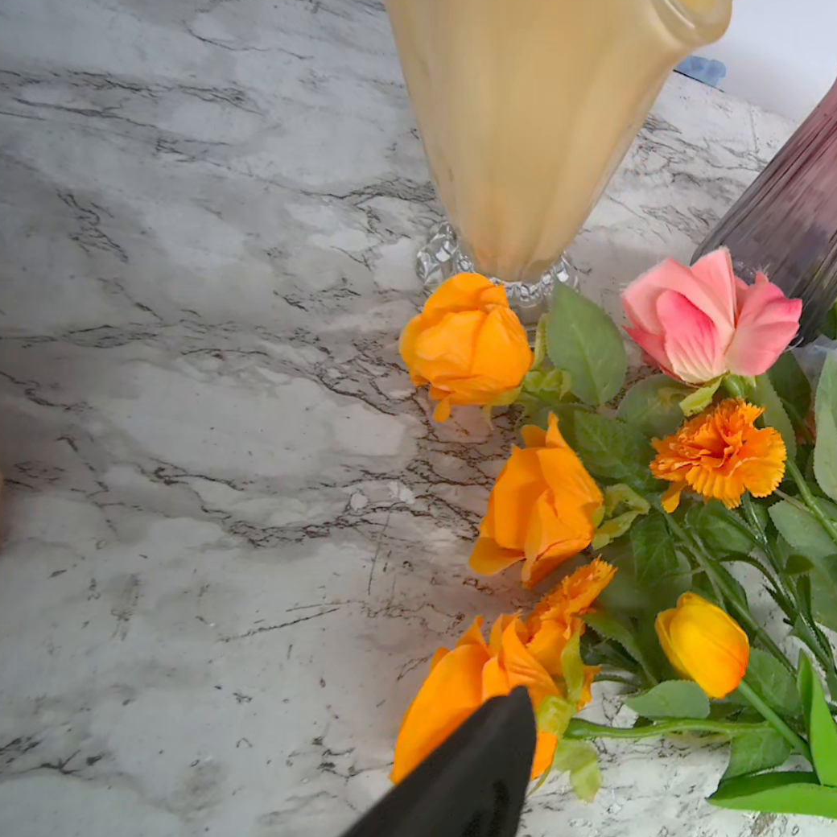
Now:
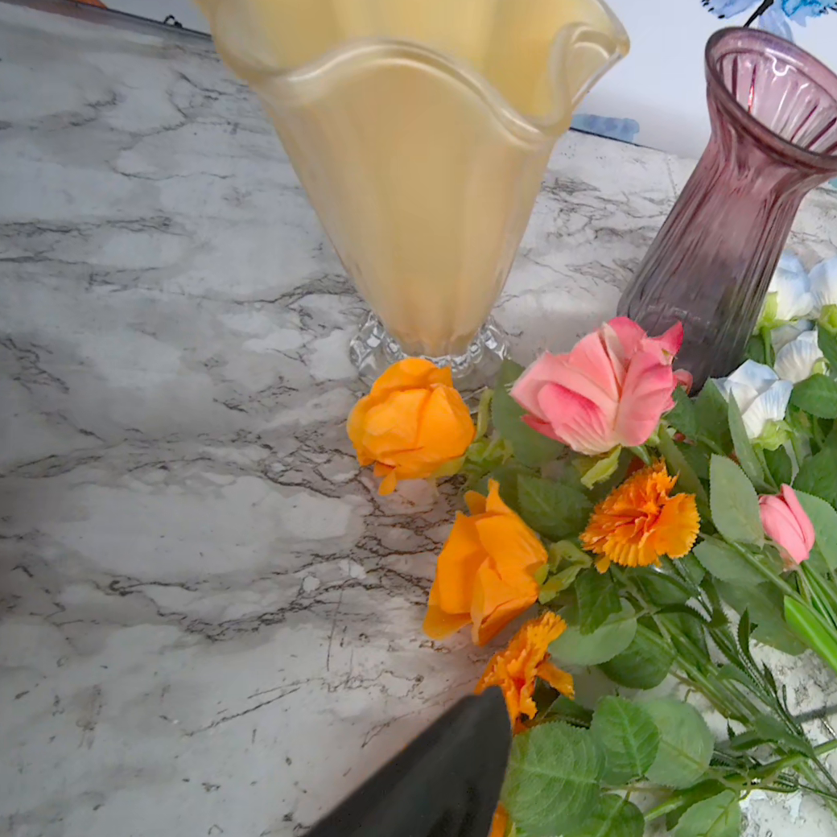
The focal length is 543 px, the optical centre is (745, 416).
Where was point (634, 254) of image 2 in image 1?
[710, 205]
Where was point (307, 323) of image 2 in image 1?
[374, 226]
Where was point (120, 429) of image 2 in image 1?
[177, 308]
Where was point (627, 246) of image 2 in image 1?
[703, 196]
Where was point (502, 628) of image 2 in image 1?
[550, 572]
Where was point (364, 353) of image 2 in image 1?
[432, 267]
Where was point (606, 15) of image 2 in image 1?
out of view
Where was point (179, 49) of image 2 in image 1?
out of view
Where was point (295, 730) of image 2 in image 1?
[331, 651]
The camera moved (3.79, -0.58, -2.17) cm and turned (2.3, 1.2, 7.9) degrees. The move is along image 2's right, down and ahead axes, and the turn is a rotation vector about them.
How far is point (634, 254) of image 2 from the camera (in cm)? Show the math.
Match in image 1: (710, 205)
Lens distortion: small, but non-square pixels can throw off triangulation
Estimated depth ~ 47.9 cm
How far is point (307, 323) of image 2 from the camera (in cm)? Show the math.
Match in image 1: (374, 226)
Lens distortion: small, but non-square pixels can throw off triangulation
Estimated depth ~ 33.6 cm
